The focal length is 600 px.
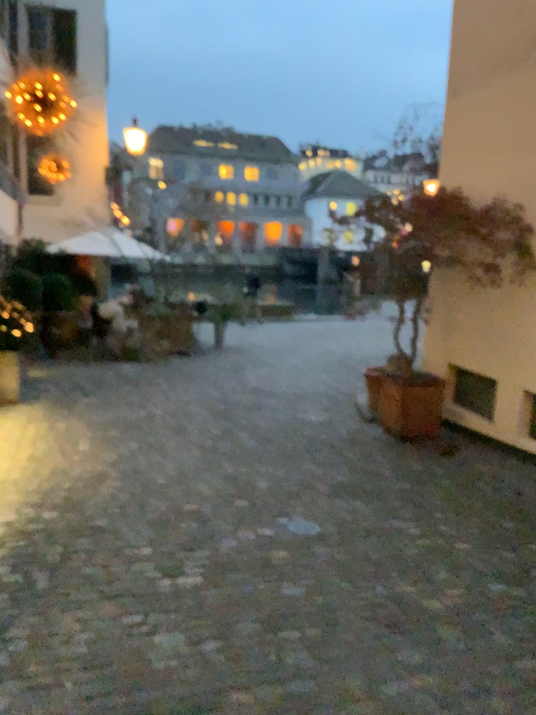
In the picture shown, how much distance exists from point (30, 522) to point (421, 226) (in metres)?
3.63

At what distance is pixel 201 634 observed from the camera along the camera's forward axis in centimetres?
232

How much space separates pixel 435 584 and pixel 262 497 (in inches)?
53.2

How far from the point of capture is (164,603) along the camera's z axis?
2.54 m

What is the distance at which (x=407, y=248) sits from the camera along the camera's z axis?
193 inches

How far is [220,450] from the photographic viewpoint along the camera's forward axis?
4922mm

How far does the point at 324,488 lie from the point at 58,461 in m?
1.93

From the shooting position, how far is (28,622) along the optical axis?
2.34 meters

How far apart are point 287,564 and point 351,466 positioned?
6.00 feet

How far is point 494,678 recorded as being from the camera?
2.16 meters

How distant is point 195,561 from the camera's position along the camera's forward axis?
295cm

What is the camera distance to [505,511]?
389 centimetres

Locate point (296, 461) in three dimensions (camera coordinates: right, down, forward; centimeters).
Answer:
(23, 88, 475)

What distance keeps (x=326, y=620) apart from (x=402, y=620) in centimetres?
32

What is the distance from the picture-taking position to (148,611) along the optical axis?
97.0 inches

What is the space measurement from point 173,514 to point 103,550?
60 cm

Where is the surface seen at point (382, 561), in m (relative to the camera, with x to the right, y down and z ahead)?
(0.59, 1.07, 3.06)

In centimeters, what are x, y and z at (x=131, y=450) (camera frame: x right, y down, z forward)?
(-106, 78, 473)
